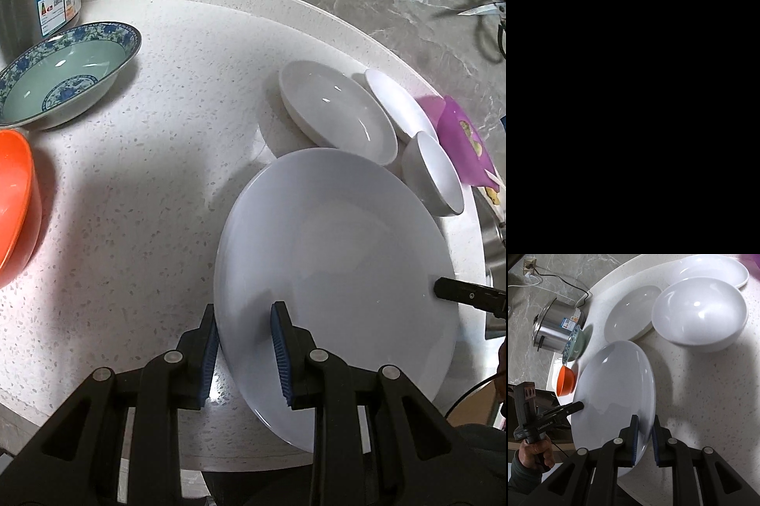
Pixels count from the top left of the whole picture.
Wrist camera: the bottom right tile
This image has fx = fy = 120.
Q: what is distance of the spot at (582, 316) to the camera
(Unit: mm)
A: Approx. 439 mm.
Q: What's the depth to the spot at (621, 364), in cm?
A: Approx. 17.9 cm.
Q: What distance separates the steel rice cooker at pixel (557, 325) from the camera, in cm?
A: Approx. 36.4 cm.
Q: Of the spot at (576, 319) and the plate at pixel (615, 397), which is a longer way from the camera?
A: The spot at (576, 319).
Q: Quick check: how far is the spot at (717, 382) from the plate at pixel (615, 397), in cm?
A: Approx. 14.4 cm.
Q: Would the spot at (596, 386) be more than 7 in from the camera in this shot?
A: Yes.
